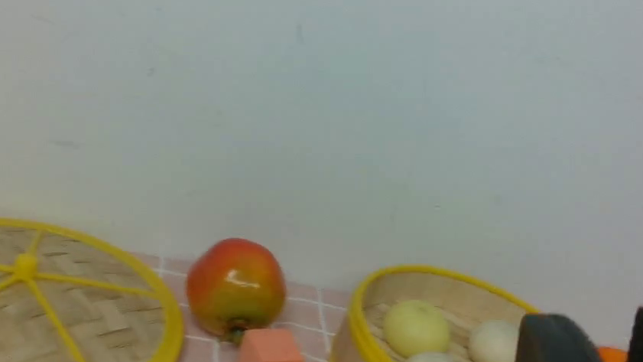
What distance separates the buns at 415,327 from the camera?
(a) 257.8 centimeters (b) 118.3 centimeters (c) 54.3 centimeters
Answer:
(c)
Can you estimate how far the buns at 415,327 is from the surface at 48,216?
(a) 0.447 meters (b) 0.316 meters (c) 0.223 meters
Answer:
(b)
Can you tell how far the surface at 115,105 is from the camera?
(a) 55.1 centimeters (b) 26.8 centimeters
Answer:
(a)
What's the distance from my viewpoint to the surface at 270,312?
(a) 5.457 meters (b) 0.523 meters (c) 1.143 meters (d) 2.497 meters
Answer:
(b)
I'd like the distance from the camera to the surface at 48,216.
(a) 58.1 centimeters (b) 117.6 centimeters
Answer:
(a)
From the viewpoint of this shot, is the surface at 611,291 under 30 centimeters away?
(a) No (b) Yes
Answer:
(a)
